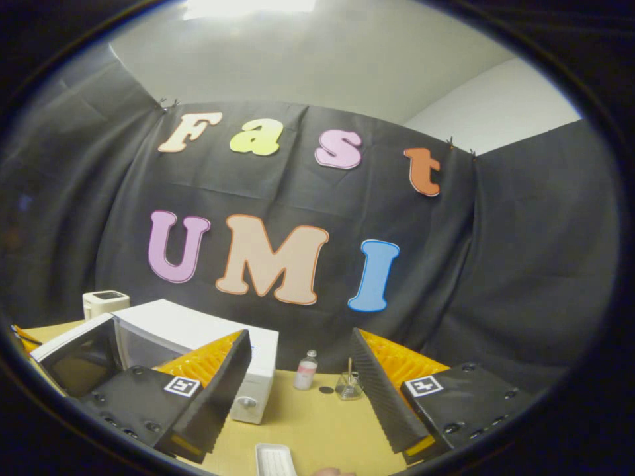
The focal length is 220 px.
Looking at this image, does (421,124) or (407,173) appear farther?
(421,124)

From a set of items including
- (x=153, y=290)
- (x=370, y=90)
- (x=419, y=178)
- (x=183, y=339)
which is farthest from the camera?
(x=370, y=90)

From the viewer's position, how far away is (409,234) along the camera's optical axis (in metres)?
0.827

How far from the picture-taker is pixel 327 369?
71.0cm

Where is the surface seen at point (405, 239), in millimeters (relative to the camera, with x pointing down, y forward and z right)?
(6, 822, 362)

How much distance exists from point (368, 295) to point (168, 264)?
2.608 feet

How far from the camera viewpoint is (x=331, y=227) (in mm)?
796

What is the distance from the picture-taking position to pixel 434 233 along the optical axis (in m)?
0.841

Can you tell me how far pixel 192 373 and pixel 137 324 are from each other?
1.550 feet

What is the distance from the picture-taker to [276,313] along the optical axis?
2.347 feet

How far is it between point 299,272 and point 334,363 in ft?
1.494

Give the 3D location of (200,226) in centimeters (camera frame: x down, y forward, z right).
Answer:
(-5.2, 71.0, -44.1)

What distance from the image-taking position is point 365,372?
4.04 inches

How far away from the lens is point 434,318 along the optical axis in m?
0.782

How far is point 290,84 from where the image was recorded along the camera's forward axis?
5.055 feet

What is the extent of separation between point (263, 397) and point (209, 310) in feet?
1.555

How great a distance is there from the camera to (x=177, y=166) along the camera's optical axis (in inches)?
29.44

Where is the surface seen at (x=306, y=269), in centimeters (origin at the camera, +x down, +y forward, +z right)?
(12.9, 75.5, -3.9)

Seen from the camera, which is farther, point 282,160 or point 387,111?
point 387,111

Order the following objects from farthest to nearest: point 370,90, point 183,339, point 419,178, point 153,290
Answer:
point 370,90, point 419,178, point 153,290, point 183,339

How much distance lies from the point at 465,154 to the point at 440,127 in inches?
27.34

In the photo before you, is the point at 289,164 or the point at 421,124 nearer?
the point at 289,164

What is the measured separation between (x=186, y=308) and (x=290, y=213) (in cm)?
55.9
